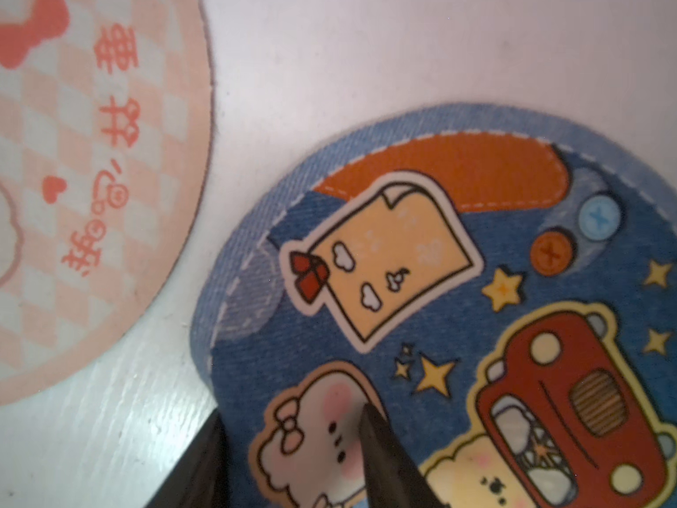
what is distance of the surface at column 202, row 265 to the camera It's roughly 8.7 centimeters from the lens.
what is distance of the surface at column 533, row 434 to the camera It's roughly 10.3 centimeters from the lens.
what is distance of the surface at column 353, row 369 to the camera It's roughly 8.9 centimeters from the lens.
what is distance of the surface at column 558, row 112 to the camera It's roughly 9.9 centimeters from the lens.
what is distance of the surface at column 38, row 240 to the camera It's roughly 7.8 centimeters from the lens.
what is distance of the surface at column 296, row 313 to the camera It's roughly 8.4 centimeters from the lens.
